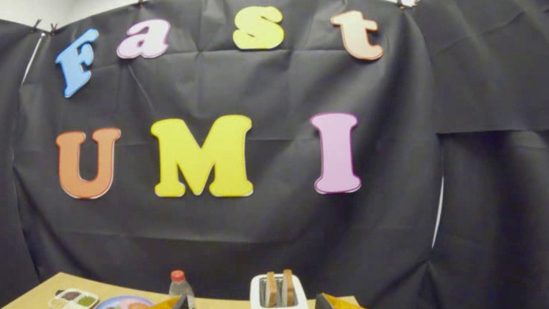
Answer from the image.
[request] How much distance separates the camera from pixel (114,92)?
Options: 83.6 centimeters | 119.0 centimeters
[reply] 83.6 centimeters
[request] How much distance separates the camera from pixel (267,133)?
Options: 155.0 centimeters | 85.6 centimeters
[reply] 85.6 centimeters
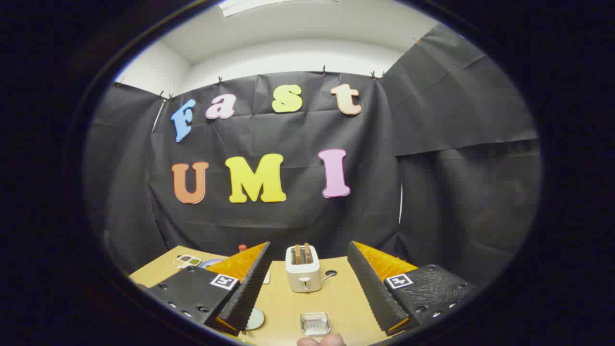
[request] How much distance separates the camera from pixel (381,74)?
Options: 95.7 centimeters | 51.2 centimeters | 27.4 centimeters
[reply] 95.7 centimeters
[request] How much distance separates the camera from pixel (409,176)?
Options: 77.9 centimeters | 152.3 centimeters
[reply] 77.9 centimeters
